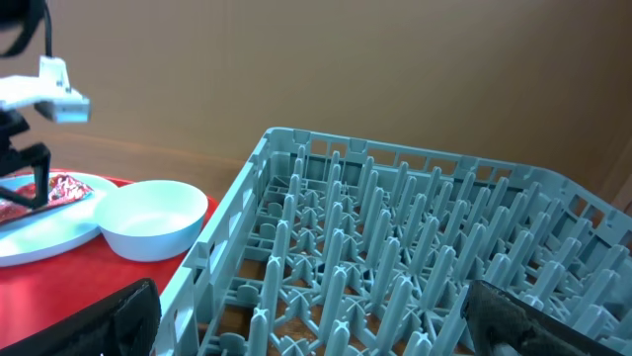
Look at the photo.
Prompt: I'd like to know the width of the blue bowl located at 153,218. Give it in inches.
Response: 4.2 inches.

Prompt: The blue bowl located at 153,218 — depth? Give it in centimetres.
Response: 40.6 centimetres.

